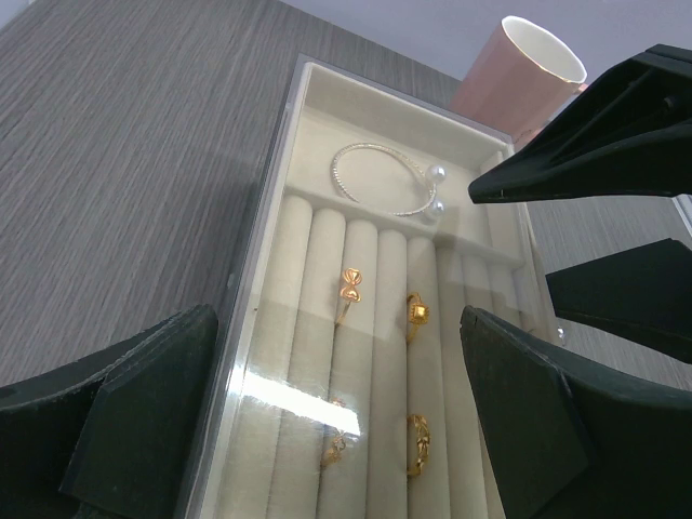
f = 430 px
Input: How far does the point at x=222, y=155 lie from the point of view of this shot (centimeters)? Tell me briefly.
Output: Estimated at 30.1 cm.
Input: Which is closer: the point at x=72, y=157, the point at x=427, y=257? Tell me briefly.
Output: The point at x=427, y=257.
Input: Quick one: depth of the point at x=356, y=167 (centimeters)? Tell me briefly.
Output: 22.8 cm from the camera.
